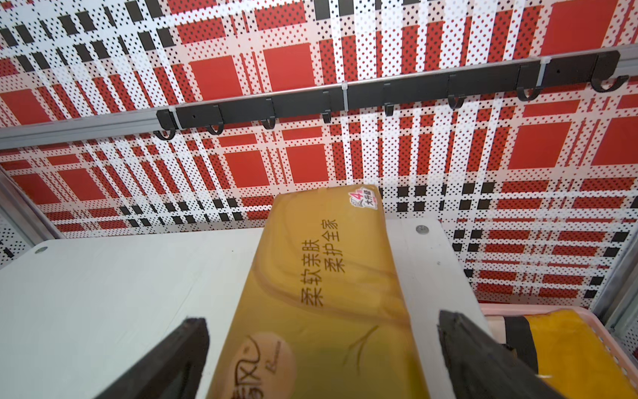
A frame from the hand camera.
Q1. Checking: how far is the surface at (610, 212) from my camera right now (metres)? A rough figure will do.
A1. 0.42 metres

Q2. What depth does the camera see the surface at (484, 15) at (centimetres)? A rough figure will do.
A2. 31 centimetres

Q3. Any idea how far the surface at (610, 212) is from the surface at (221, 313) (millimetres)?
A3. 610 millimetres

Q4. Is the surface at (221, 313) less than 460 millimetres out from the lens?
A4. yes

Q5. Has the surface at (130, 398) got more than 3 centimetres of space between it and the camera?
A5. yes

